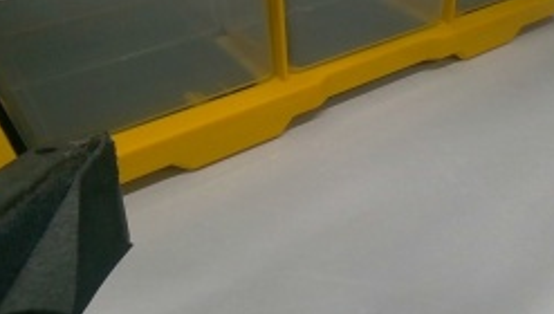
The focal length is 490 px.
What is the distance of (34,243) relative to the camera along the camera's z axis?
0.071 meters

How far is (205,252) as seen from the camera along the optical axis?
0.200 metres

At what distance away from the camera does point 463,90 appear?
28.6 cm

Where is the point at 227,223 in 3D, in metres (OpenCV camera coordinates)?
(-0.020, 0.028, 0.212)

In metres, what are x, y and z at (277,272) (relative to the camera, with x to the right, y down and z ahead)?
(0.001, 0.045, 0.188)

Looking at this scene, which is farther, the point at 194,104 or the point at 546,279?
the point at 194,104

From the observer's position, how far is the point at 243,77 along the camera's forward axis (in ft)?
0.796

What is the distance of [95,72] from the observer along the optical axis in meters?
0.202

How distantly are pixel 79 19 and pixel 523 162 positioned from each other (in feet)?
0.672

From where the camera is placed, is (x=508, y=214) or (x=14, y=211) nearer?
(x=14, y=211)

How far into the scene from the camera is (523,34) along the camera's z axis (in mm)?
341

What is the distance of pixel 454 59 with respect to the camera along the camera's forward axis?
31.5 centimetres

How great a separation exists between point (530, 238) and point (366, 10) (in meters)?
0.145

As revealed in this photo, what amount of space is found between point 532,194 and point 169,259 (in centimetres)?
16.3

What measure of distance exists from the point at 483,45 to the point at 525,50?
0.116ft

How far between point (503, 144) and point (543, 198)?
0.042 metres

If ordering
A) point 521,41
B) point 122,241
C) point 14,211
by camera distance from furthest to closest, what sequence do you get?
point 521,41, point 122,241, point 14,211

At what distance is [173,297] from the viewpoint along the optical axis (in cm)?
18.4

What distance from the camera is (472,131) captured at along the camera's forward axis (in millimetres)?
253

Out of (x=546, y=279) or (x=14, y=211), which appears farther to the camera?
(x=546, y=279)

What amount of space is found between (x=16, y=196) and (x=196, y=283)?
12.5cm

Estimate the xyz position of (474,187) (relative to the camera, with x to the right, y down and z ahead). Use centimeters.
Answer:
(9.3, 1.4, 21.8)

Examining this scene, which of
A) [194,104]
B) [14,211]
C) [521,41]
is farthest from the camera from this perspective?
[521,41]
